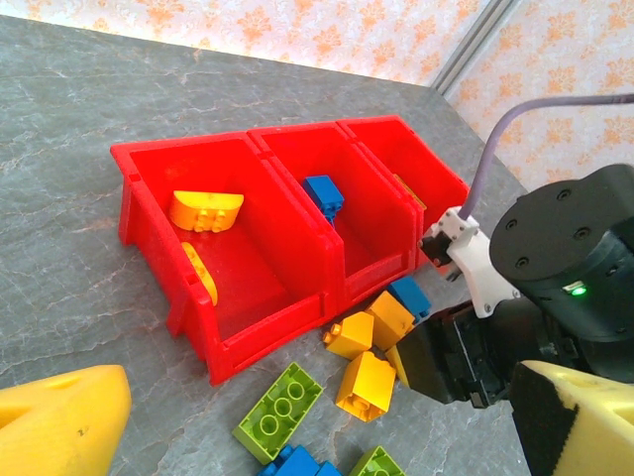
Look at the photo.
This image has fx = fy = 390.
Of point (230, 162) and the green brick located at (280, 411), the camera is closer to the green brick located at (280, 411).
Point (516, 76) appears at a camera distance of 781 mm.
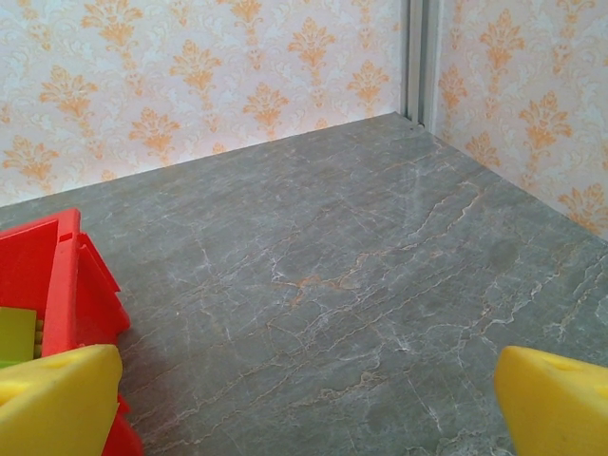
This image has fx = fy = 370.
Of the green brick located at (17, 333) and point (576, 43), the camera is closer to the green brick located at (17, 333).
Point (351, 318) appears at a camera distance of 230 mm.
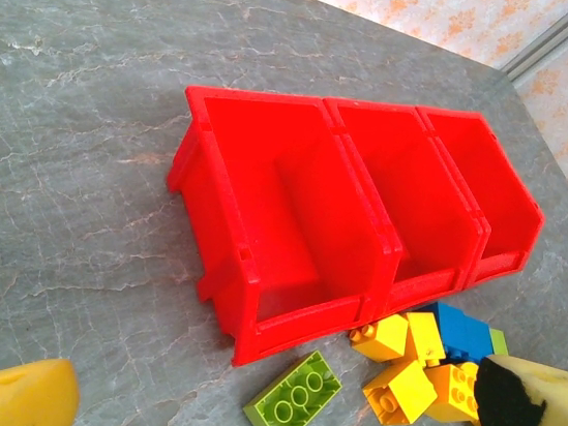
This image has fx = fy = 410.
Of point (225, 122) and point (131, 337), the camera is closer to point (131, 337).
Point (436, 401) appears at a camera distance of 315 mm.
